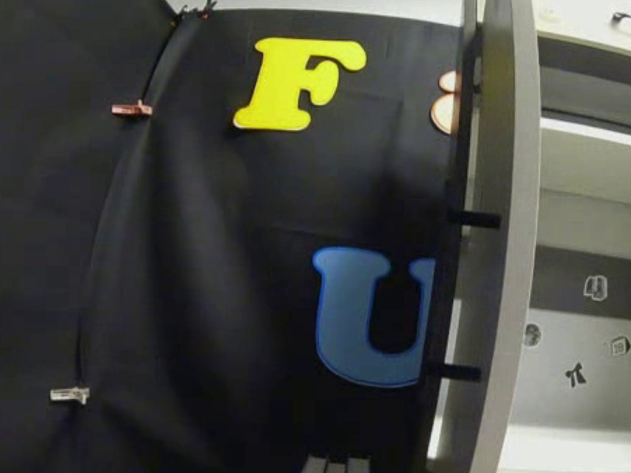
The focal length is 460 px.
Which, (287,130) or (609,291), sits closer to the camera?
(609,291)

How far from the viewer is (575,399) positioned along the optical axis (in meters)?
0.627

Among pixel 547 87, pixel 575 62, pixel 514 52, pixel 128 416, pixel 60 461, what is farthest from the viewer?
pixel 128 416

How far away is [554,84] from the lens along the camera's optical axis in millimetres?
622

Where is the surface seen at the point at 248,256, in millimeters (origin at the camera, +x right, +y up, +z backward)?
(-149, -49, -985)

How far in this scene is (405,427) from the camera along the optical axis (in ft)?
2.903

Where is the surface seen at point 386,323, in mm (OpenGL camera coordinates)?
(153, -211, -930)

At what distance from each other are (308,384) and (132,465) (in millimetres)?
509

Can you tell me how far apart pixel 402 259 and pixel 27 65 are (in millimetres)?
891

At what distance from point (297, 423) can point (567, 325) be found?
24.55 inches

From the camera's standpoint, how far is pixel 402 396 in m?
0.899

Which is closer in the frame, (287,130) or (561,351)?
(561,351)

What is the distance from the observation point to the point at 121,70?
0.922m

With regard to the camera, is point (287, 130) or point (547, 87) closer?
point (547, 87)

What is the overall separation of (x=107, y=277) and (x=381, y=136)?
2.358ft

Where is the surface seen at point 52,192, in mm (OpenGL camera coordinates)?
(-517, 119, -773)

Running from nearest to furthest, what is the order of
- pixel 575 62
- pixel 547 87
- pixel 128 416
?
pixel 575 62
pixel 547 87
pixel 128 416

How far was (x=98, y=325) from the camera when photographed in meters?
0.907

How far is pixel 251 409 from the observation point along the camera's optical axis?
3.053ft

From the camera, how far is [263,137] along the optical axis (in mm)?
1030

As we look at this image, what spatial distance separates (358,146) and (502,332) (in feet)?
2.804

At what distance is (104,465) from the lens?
852mm

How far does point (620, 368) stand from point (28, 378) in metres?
1.104
